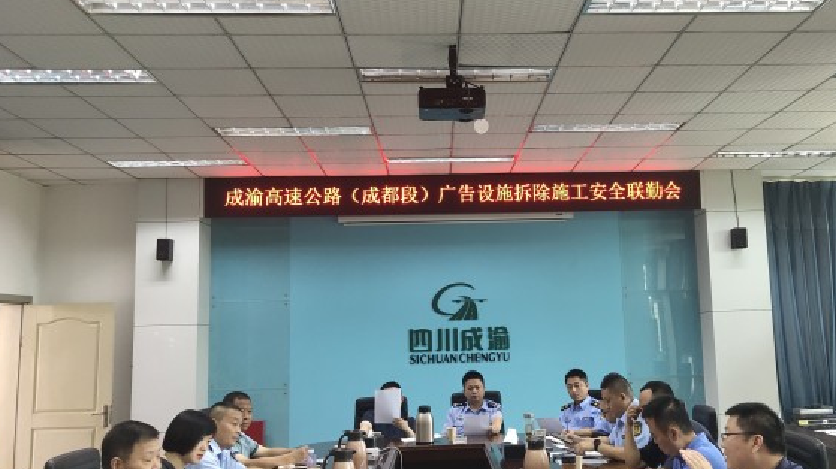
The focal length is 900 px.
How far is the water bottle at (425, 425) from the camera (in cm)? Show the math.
Endpoints: (424, 405), (424, 444)
Real size: about 28.1 cm
Size in pixels = 444 - 405 = 39 px
Distance from the camera = focal length * real size / size in pixels = 900 * 28.1 / 39 = 648.5 cm
